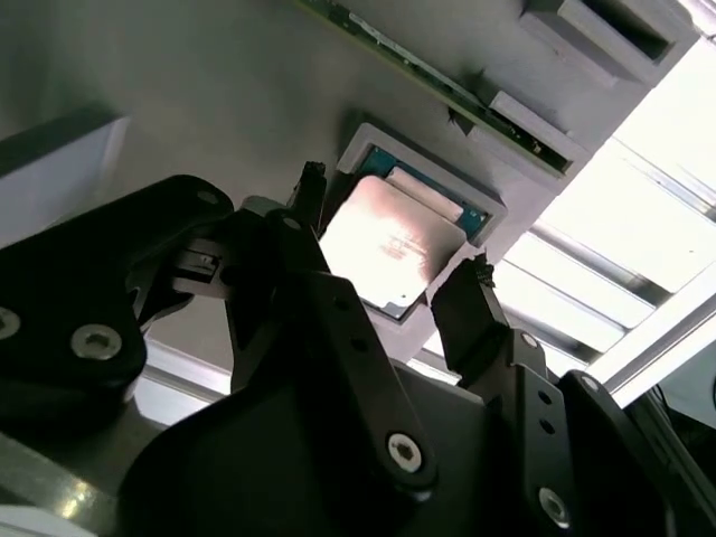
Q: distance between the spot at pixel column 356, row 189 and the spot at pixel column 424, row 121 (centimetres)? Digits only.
3.2

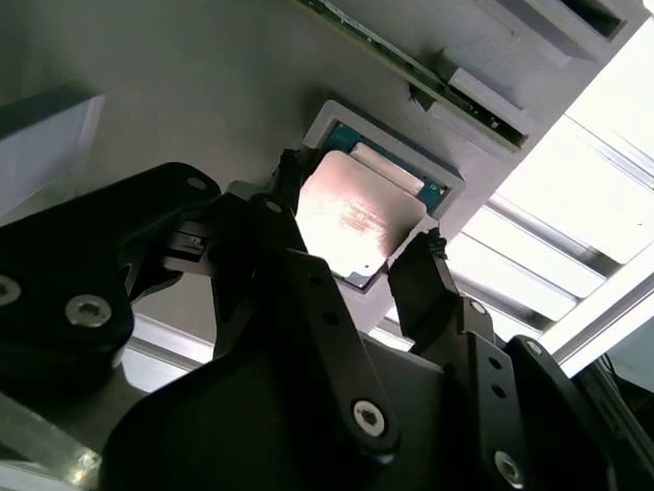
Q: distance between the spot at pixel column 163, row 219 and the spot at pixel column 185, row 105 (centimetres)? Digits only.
7.3

